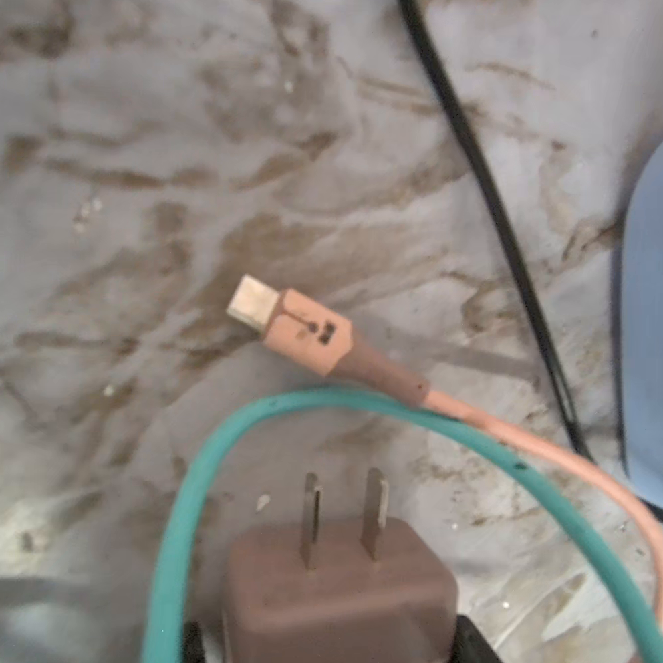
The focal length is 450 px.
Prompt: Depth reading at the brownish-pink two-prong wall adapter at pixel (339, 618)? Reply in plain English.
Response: The z-distance from the camera to the brownish-pink two-prong wall adapter at pixel (339, 618) is 3.0 in.

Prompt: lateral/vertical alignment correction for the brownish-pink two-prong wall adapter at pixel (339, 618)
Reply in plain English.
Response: The sideways and vertical offset from the gripper's axis to the brownish-pink two-prong wall adapter at pixel (339, 618) is 0.1 in right and 0.8 in up.

